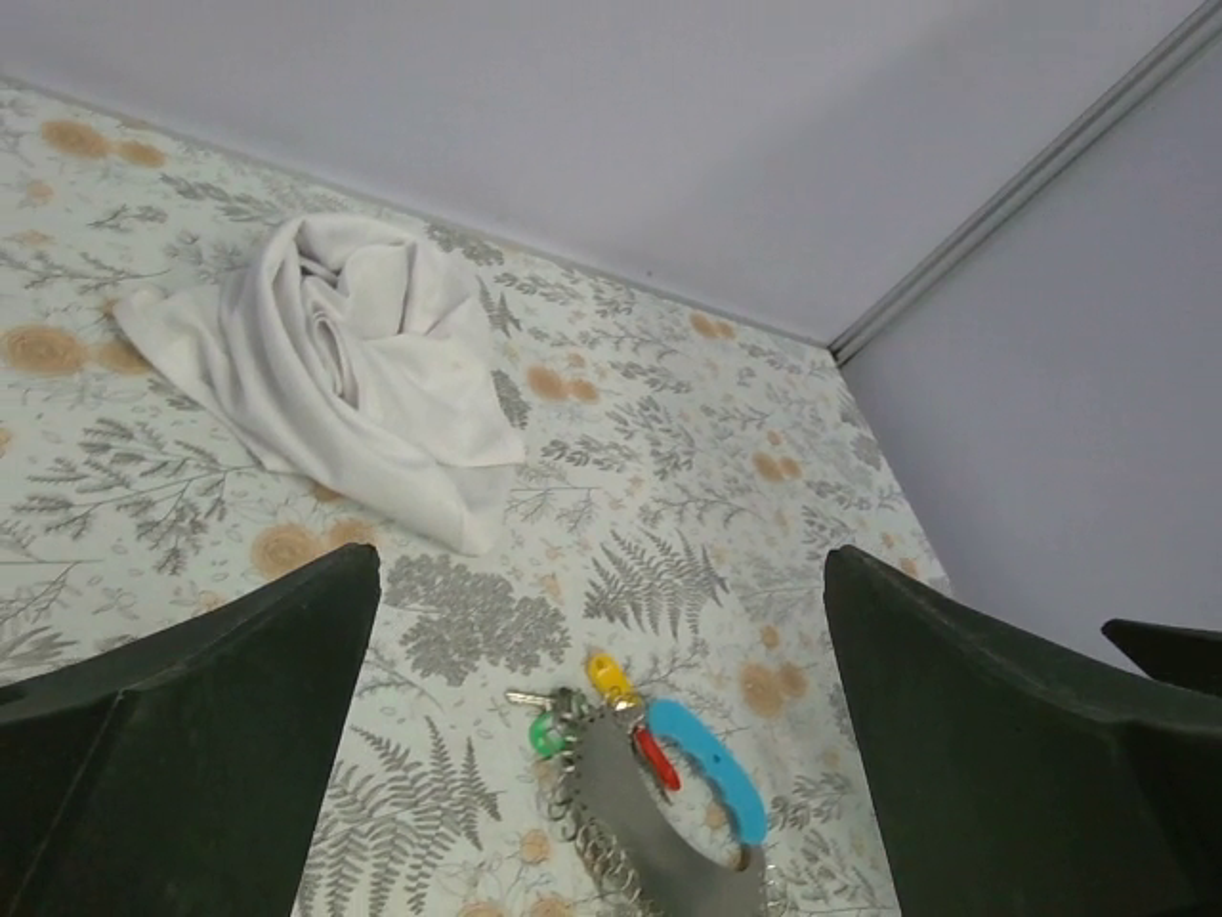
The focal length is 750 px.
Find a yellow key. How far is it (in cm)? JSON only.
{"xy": [608, 679], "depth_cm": 50.2}
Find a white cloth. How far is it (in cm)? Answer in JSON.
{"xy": [337, 352], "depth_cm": 45.7}
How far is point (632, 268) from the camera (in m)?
0.85
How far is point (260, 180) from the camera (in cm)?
60.1
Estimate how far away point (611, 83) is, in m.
0.66
